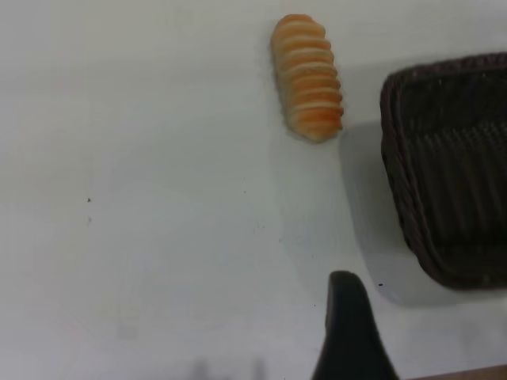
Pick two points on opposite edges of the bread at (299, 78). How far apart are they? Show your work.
True size: about 6.5 cm
Opposite edges: (277, 83), (337, 71)
Size in the image = sqrt((337 - 277)^2 + (83 - 71)^2) = 61 px
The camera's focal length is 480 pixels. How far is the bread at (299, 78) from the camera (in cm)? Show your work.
Distance from the camera = focal length * true size / size in the image = 480 * 6.5 / 61 = 51.1 cm
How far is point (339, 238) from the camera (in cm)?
48.7
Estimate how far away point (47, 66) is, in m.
0.522
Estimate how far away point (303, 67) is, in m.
0.504
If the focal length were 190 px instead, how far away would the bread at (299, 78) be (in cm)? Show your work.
Distance from the camera = focal length * true size / size in the image = 190 * 6.5 / 61 = 20.2 cm
